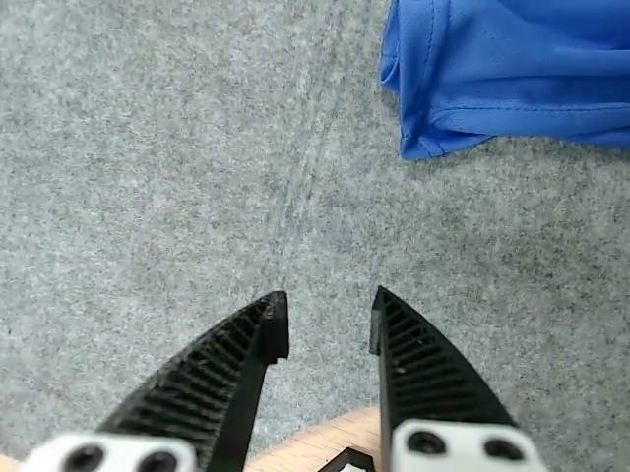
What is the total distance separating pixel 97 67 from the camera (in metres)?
0.244

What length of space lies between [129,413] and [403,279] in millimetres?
155

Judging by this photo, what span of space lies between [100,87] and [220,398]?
0.212 meters

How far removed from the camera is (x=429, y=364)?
0.098 meters

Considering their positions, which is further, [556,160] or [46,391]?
[46,391]

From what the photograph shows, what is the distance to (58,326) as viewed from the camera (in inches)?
9.97

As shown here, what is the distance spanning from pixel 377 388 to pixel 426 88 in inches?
5.54

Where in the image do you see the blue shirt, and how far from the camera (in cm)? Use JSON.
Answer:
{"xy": [492, 69], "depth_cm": 18.2}

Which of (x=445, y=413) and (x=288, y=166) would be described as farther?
(x=288, y=166)

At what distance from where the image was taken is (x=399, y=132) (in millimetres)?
217

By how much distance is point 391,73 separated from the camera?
206 millimetres

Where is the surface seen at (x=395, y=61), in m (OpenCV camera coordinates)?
(0.043, -0.079, 0.211)

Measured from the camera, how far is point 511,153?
8.18 inches

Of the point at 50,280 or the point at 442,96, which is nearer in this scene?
the point at 442,96

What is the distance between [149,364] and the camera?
24.4 centimetres

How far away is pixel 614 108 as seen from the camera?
18.1 centimetres

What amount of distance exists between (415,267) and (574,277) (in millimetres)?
70

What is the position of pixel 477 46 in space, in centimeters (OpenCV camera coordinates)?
(7.0, -7.3, 18.0)
